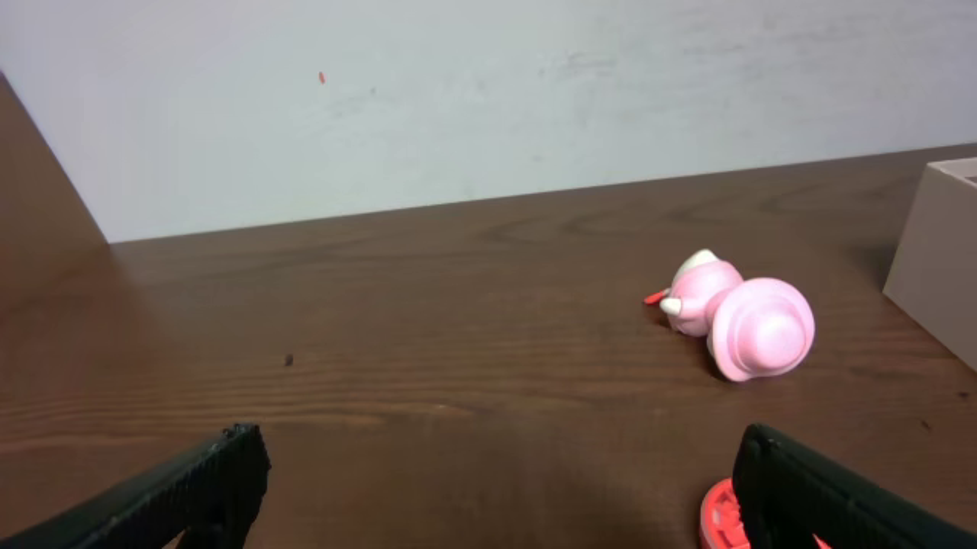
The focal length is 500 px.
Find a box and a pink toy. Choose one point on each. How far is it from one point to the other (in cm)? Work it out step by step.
Box: at (931, 284), depth: about 32.1 cm
Pink toy: at (754, 317), depth: about 29.3 cm
Offset in the image plane: about 13.4 cm
Depth offset = 32.1 - 29.3 = 2.8 cm
Distance = sqrt(offset in the image plane^2 + depth offset^2) = sqrt(13.4^2 + 2.8^2) = 13.7 cm
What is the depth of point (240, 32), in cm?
52.6
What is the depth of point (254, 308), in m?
0.479
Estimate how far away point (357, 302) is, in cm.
46.1
